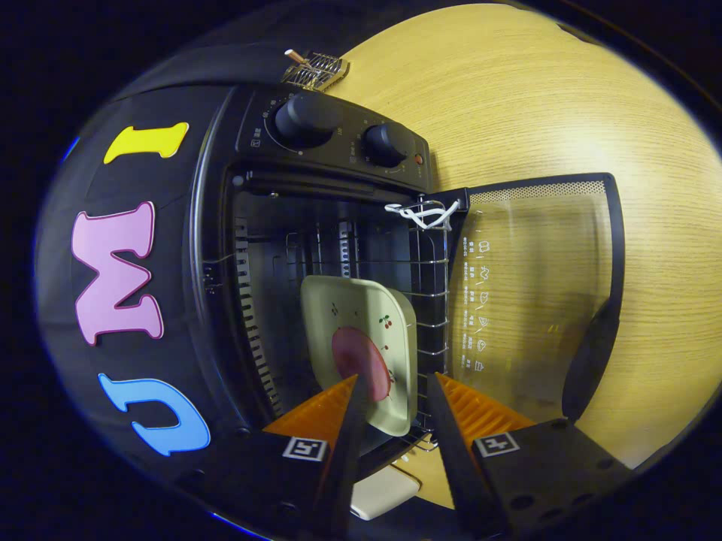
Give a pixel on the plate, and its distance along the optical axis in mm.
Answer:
(355, 338), 191 mm

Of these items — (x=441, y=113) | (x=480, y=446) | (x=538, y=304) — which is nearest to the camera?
(x=480, y=446)

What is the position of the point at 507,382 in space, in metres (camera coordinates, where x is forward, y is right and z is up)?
(0.179, 0.134, -0.122)

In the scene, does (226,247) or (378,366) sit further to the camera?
(378,366)

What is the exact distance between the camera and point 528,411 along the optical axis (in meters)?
0.16

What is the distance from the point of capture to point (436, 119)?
20.4 cm

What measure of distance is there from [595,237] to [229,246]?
9.06 inches

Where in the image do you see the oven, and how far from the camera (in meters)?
(325, 150), 0.124 meters

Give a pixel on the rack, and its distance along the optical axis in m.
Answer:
[430,300], 0.185 m

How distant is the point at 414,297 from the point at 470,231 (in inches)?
3.30

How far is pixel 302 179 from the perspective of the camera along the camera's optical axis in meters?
0.12

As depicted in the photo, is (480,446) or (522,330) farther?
(522,330)

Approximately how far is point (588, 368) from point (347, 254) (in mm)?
254

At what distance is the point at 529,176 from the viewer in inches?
6.00

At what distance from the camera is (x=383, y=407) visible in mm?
175

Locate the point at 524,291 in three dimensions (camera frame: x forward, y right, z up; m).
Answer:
(0.167, 0.131, -0.019)

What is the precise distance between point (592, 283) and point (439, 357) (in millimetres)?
145

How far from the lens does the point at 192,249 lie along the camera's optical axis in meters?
0.09

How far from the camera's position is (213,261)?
92 mm

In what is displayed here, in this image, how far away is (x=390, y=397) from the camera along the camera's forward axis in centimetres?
16.8
